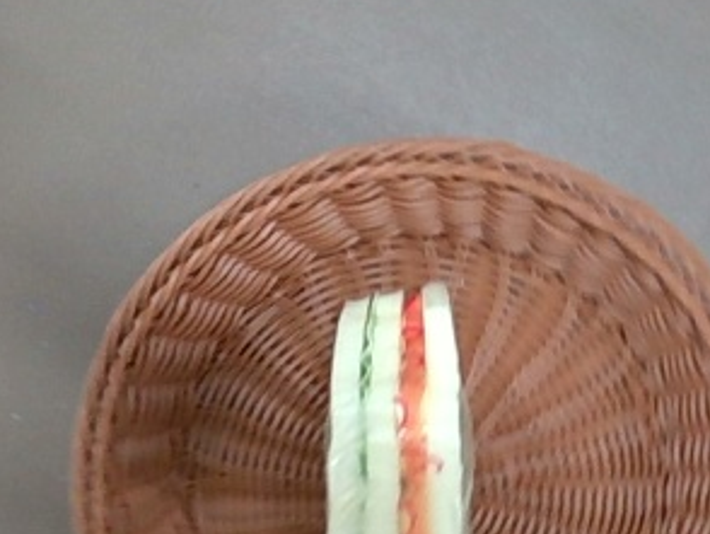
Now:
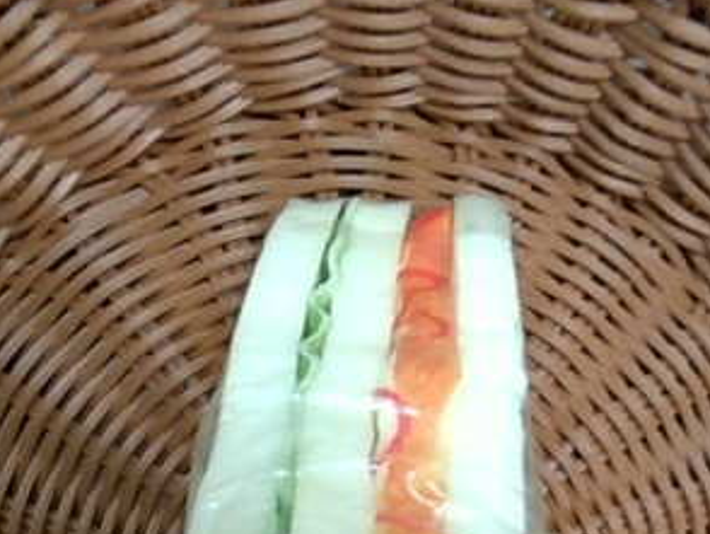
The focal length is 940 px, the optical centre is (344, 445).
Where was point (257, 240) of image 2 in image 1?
[336, 315]
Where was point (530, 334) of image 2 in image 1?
[481, 334]
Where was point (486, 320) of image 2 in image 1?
[439, 354]
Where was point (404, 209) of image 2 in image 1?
[400, 296]
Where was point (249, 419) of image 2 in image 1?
[344, 422]
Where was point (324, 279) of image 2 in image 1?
[366, 345]
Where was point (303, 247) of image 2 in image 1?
[354, 330]
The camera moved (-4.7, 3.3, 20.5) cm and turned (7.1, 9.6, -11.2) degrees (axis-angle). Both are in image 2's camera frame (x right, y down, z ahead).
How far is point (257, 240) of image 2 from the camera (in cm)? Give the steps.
Same point in image 1: (336, 315)
Lens distortion: small
With the camera's turn undone = (336, 315) rotated by (-7.1, -9.6, 11.2) degrees = (193, 416)
Shift in y = 416 - 240 = 176 px
Pixels from centre = 416 - 445 = -29 px
Depth = (focal length · move down - pixels from centre · move ahead) / shift = (940 · 3.3 - (-29) · 20.5) / 176 = (3102 - (-594.5)) / 176 = 3696.5 / 176 = 21.0 cm
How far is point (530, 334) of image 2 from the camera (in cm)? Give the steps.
Same point in image 1: (481, 334)
Lens distortion: small
With the camera's turn undone = (481, 334) rotated by (-7.1, -9.6, 11.2) degrees = (330, 464)
Shift in x = 330 - 530 = -200 px
Pixels from centre = 330 - 344 = -14 px
Depth = (focal length · move right - pixels from centre · move ahead) / shift = (940 · (-4.7) - (-14) · 20.5) / (-200) = (-4418 - (-287)) / (-200) = -4131 / (-200) = 20.7 cm
